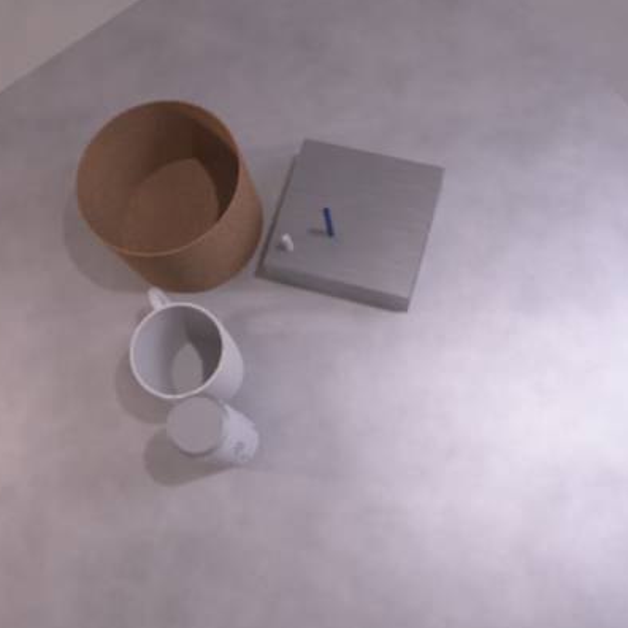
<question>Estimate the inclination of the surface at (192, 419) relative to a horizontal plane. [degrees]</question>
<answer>0</answer>
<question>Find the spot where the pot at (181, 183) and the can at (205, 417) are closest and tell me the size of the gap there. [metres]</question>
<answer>0.13</answer>
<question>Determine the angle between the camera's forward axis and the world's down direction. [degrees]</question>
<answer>17</answer>
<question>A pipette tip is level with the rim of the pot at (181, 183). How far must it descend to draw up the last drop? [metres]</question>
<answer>0.11</answer>
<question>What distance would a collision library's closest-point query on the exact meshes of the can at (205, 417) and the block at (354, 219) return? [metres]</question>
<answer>0.15</answer>
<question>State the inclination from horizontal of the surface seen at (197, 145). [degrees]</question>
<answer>89</answer>
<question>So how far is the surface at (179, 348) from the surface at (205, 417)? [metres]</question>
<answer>0.16</answer>
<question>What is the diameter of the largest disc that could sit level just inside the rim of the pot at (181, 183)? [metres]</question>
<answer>0.16</answer>
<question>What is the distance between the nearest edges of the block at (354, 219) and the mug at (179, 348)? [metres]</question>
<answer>0.08</answer>
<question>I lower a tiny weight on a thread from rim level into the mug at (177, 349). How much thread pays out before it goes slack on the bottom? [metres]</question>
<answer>0.10</answer>
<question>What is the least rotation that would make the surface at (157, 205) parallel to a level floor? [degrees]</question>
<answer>0</answer>
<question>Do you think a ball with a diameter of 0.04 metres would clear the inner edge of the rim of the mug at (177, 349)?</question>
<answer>yes</answer>
